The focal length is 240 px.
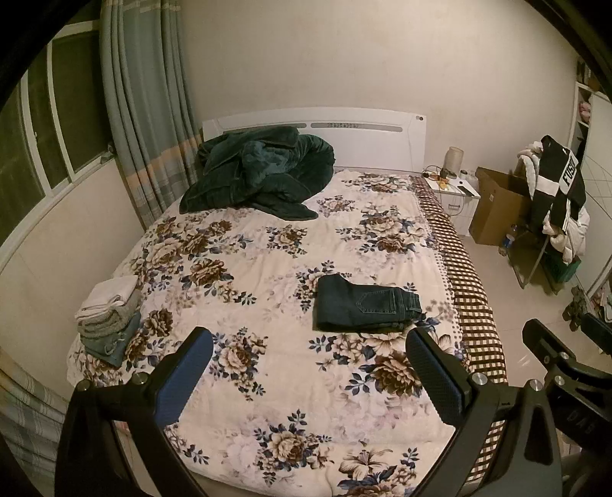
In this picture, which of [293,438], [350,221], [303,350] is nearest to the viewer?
[293,438]

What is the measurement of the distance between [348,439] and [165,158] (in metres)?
1.771

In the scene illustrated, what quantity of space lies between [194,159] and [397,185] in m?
1.522

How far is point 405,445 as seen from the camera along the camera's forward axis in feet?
1.255

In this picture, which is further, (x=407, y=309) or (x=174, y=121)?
(x=174, y=121)

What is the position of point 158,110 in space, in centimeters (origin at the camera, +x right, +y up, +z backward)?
(-106.6, 103.8, -113.4)

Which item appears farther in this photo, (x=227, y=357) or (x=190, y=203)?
(x=190, y=203)

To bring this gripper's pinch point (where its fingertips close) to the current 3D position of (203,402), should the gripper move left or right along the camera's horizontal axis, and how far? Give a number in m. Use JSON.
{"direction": "left", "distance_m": 0.283}

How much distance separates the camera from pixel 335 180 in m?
1.430

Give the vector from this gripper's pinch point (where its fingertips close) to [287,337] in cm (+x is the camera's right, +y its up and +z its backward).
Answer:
(-6.1, -20.1, -51.9)

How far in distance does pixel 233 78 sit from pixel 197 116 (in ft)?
1.490

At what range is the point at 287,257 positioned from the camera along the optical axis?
900 mm

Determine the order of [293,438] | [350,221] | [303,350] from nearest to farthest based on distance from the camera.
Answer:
[293,438] < [303,350] < [350,221]

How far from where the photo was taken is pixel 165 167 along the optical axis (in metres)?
1.274

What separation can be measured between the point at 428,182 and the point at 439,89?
2.462ft

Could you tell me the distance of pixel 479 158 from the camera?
55.66 inches

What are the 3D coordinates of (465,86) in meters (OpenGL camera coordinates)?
(1.169, 1.272, -1.068)

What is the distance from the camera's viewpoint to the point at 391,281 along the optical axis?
0.783m

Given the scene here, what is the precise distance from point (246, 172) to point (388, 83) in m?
1.176

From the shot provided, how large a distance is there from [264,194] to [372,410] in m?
1.086

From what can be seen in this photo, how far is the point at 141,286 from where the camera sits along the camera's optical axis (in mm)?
784

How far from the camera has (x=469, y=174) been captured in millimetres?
1492

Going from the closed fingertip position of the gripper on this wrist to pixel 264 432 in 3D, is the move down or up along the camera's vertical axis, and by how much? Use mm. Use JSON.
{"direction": "down", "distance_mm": 396}

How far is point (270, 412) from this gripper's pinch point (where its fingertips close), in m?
0.514

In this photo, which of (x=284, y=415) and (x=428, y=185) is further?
(x=428, y=185)

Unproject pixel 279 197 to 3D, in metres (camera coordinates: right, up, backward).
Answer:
(-0.150, 0.310, -1.174)

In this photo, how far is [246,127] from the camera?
5.109 ft
